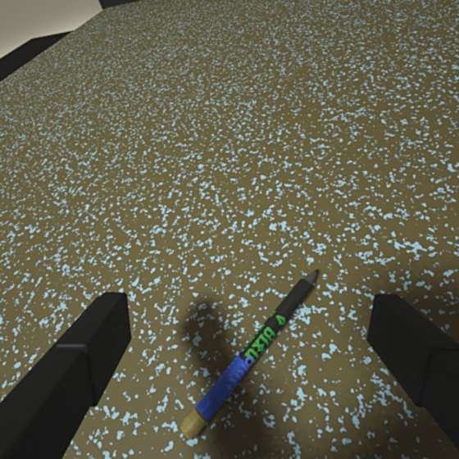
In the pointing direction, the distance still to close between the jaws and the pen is 0.9 centimeters.
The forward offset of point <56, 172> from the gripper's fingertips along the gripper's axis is 18.0 centimeters.
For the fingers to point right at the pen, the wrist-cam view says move down.
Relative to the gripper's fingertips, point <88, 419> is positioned 7.5 centimeters to the left, 5.9 centimeters down and 0.5 centimeters forward.
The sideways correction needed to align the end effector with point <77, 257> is 11.7 centimeters to the left.
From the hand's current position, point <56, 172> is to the left.
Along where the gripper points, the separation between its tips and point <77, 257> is 8.6 centimeters.
